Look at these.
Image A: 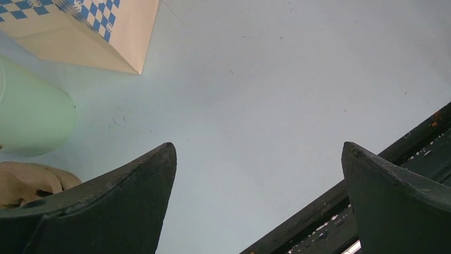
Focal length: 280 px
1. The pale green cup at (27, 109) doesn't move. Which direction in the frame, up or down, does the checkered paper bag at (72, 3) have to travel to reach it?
down
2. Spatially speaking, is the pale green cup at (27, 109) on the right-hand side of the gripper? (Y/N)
N.
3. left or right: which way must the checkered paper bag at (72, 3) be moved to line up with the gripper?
right
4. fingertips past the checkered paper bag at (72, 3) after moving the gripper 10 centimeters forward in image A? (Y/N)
N.
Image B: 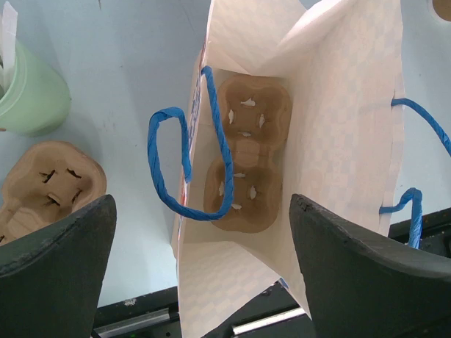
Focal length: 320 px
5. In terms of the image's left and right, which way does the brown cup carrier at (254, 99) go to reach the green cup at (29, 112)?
left
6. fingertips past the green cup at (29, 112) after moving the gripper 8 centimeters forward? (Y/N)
N.
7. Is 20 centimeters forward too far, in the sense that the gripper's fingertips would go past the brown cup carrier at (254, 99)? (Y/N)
N.
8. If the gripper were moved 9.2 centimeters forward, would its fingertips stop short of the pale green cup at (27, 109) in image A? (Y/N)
Y.
